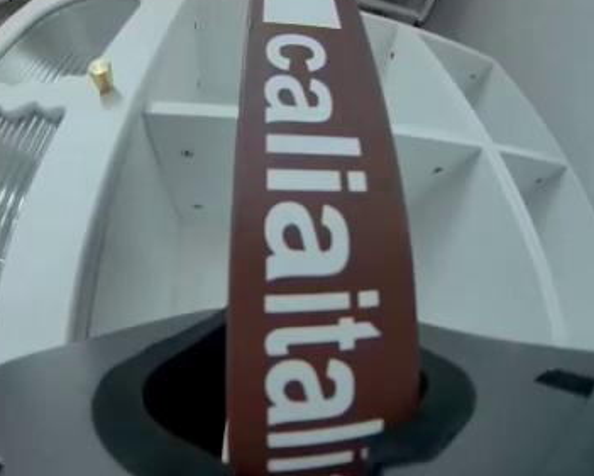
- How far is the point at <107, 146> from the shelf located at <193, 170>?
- 4.8 in
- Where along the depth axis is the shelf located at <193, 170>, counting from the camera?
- 10.1 in
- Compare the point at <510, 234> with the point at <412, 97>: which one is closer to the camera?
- The point at <510, 234>
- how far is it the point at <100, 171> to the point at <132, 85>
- 3.5 in
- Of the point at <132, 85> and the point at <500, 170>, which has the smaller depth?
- The point at <132, 85>
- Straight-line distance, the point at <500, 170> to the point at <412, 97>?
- 8.4 in
